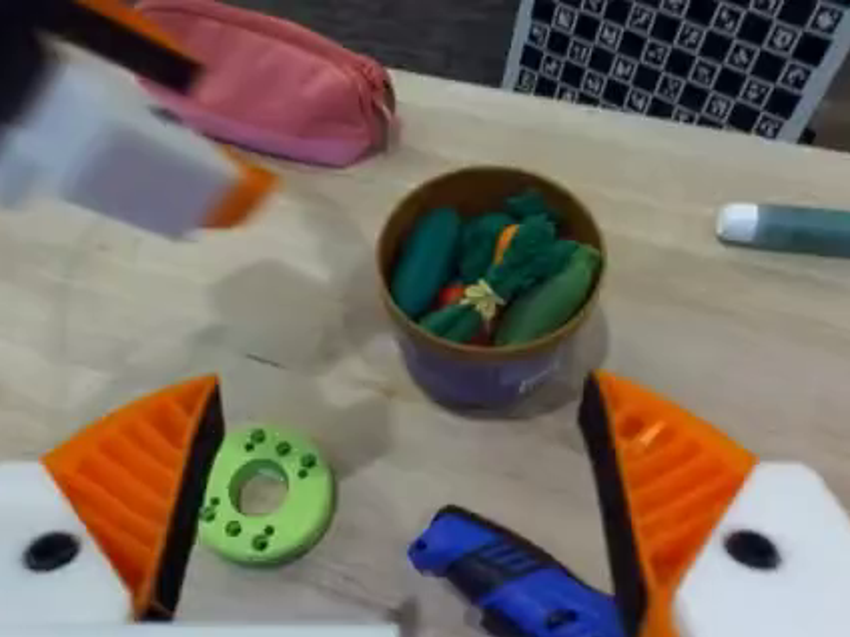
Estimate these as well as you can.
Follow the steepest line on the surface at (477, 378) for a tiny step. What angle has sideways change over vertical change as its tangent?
5 degrees
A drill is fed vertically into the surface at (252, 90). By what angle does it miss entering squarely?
58 degrees
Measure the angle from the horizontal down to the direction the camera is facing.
57 degrees
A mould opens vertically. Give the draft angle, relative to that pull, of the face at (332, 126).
14 degrees
